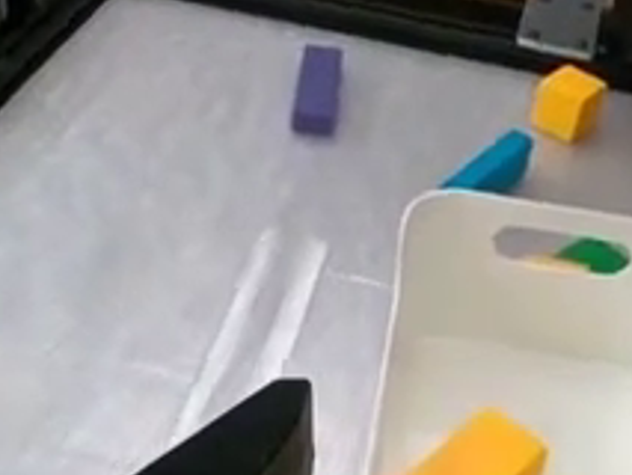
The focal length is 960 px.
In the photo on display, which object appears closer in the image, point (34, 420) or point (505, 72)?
point (34, 420)

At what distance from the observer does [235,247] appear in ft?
1.59

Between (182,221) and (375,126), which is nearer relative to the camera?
(182,221)

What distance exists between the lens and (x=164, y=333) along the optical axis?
0.44 m

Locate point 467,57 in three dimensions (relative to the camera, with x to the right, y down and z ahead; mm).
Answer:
(101, -119, 638)

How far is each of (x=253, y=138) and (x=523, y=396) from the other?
0.751 feet

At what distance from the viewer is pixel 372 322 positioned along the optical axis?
1.481ft

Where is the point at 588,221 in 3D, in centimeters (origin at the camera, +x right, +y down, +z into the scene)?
(10.7, -0.6, 37.2)

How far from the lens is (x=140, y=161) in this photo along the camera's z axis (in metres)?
0.53

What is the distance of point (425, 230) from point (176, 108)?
0.23 meters

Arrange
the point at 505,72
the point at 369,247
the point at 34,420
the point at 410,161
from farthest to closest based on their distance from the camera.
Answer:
1. the point at 505,72
2. the point at 410,161
3. the point at 369,247
4. the point at 34,420

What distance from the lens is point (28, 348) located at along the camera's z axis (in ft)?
1.40

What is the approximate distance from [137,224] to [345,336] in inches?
5.00

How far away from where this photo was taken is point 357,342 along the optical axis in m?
0.44

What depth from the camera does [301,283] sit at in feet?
1.54

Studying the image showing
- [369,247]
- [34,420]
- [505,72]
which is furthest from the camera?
[505,72]

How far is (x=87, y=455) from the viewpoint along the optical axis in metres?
0.39

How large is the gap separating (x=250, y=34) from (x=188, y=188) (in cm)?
16.8

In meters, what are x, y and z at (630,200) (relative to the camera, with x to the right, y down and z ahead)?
(0.178, -0.021, 0.535)

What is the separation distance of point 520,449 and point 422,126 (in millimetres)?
267

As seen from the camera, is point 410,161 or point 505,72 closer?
point 410,161

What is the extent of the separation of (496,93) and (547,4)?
9.7 centimetres

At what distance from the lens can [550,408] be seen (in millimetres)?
409
